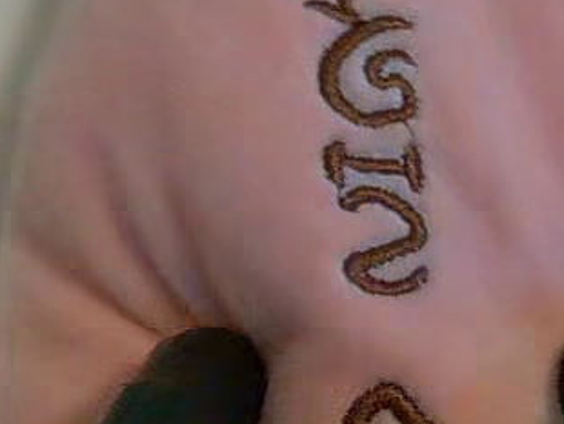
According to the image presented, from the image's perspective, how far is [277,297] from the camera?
0.091m

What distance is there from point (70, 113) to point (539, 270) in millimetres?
70

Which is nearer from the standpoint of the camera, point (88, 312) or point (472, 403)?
point (472, 403)

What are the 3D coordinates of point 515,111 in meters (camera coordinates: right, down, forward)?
(0.032, -0.014, 0.100)

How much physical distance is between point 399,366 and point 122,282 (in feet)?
0.136

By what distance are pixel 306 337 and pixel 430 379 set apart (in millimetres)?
16

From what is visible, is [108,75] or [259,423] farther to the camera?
[108,75]

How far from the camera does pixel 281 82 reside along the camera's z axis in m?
0.099

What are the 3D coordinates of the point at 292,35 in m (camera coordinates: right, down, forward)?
(0.002, -0.023, 0.102)

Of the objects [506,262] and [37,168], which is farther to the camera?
[37,168]

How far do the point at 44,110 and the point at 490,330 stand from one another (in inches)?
2.91

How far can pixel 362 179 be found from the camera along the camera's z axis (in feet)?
0.309

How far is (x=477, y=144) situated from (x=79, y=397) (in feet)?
0.211

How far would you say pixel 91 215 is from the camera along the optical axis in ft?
0.354

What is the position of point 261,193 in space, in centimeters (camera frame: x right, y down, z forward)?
(-0.2, -0.2, 9.5)

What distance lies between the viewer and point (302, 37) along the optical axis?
0.102 m

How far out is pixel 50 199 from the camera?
0.113 m

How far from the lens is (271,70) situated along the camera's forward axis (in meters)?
0.100

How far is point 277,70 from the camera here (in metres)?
0.100

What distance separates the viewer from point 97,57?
0.113 meters
